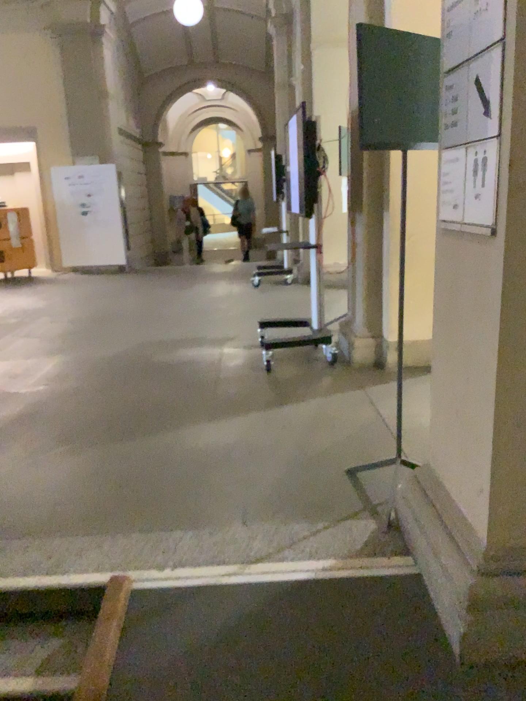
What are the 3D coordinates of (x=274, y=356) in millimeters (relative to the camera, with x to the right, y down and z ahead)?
(96, 104, 4641)

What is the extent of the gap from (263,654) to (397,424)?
1162 mm

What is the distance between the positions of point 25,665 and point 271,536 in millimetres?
923

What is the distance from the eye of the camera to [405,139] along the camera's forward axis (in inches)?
83.3

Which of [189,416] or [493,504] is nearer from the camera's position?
[493,504]

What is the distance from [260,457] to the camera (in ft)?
9.69

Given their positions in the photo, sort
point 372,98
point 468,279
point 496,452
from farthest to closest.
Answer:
1. point 372,98
2. point 468,279
3. point 496,452

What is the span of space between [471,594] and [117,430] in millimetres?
2251

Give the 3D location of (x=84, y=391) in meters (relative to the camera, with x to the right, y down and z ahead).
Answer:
(-1.22, 0.34, 4.07)

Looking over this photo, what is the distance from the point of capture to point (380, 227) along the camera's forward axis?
416cm

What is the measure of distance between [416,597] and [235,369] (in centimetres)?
264

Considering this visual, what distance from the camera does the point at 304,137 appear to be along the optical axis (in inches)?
155

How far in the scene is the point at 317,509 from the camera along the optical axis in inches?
96.3

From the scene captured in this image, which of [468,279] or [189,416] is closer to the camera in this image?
[468,279]

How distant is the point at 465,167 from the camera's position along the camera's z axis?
1646 millimetres

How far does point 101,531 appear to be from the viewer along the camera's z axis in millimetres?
2354

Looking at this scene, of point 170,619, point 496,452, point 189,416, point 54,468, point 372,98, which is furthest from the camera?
point 189,416

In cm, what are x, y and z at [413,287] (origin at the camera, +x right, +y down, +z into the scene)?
(100, -36, 389)

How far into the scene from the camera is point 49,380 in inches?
171

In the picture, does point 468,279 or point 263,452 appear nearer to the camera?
point 468,279

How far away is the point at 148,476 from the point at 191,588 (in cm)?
90

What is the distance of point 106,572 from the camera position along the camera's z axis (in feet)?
6.86

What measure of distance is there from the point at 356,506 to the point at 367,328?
2307 millimetres
